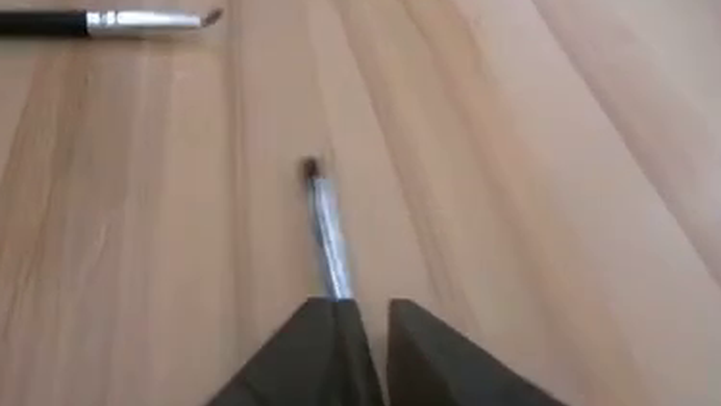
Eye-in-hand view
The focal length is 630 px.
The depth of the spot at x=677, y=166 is 11.2 cm.
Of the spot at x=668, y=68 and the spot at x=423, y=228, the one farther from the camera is the spot at x=668, y=68.
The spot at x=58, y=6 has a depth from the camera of 12.9 cm.
